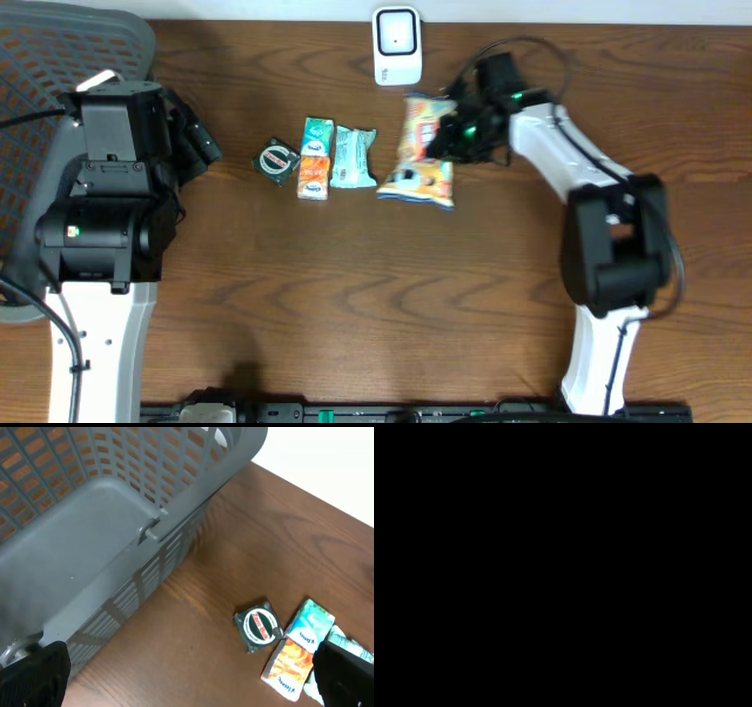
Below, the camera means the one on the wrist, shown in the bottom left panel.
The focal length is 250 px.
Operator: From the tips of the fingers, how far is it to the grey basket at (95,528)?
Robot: 39 centimetres
